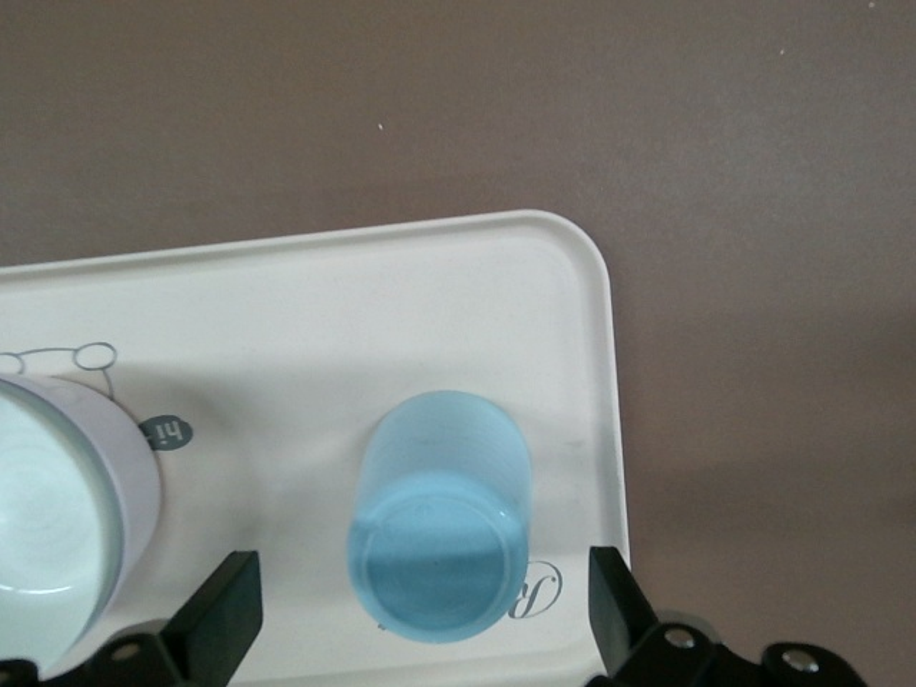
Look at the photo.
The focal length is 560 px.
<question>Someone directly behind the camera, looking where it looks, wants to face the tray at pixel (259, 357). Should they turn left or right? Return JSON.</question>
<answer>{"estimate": "left"}</answer>
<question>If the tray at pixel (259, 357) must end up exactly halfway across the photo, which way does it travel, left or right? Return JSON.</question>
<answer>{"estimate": "right"}</answer>
